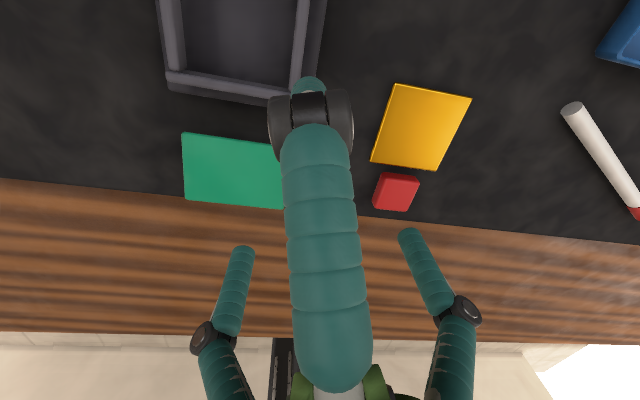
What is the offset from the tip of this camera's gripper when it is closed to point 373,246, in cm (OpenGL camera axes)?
(7.9, -6.6, -23.7)

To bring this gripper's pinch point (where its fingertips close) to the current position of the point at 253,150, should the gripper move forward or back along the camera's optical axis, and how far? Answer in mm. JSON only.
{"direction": "forward", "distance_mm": 89}

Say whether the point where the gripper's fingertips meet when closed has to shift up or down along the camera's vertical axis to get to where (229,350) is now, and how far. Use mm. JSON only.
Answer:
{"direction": "down", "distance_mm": 60}

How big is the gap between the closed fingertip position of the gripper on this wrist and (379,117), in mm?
148

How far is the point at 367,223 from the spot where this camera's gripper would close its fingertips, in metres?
0.222

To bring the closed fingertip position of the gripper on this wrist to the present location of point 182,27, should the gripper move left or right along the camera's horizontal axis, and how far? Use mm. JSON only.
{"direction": "left", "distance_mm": 98}

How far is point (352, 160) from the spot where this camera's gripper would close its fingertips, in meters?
0.144

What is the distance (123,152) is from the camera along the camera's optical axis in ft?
0.798

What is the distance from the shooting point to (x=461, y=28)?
20.3 cm

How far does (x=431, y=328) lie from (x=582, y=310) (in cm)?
32.5

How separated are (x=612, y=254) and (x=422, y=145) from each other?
453mm

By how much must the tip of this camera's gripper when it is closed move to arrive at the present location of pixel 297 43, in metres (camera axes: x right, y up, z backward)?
(-0.017, 0.113, -0.040)

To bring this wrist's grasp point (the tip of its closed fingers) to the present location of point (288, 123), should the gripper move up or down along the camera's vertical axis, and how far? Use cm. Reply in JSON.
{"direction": "up", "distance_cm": 1.8}

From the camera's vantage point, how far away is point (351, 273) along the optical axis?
0.040m

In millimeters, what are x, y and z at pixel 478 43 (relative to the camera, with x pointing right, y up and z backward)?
(135, 133, -210)

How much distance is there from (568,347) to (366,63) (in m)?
3.682

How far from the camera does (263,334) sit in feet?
1.621

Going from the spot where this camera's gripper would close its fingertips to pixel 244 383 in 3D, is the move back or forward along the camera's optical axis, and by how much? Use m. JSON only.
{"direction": "back", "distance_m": 0.043}

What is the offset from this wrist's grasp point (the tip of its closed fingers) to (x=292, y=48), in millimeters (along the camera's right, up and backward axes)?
(-22, 122, -61)

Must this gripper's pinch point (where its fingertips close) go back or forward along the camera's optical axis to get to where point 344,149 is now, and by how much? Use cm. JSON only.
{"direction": "back", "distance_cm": 8.7}
